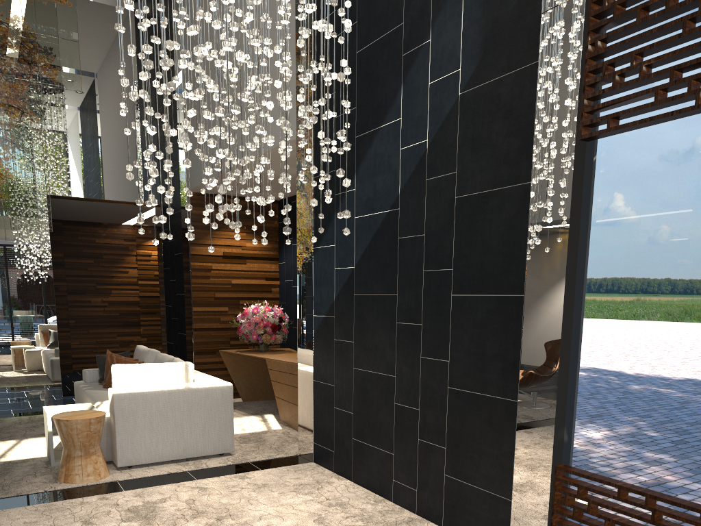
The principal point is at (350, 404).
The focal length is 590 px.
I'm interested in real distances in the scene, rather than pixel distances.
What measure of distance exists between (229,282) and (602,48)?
635 centimetres

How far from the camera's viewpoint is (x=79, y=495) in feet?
14.3

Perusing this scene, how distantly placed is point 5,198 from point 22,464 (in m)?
3.78

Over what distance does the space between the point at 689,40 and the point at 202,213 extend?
6610 millimetres

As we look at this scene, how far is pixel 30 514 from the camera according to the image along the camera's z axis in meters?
3.96

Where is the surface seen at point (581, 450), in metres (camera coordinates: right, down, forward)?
(1.11, 0.22, 2.83)

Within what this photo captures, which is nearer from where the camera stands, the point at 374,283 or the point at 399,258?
the point at 399,258

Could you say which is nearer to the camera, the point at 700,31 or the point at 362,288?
the point at 700,31

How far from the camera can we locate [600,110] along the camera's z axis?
2.52 metres

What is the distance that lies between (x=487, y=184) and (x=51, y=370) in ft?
23.9

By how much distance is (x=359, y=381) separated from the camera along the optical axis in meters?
4.50

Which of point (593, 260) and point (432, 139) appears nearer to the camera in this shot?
point (593, 260)

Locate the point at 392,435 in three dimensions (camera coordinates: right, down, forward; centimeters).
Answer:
(30, 22, 419)

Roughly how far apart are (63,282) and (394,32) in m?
9.08

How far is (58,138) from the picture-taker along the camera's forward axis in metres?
8.04

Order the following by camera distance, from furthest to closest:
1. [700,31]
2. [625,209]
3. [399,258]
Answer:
[399,258]
[625,209]
[700,31]

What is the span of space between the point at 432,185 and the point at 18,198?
230 inches

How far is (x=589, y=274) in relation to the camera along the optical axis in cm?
272

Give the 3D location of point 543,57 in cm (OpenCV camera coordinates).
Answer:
(93, -167, 283)

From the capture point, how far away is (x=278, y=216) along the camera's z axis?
27.6ft

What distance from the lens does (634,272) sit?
2528 millimetres

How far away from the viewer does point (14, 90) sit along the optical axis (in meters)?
6.94

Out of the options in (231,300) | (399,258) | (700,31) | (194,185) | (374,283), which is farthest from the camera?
(231,300)
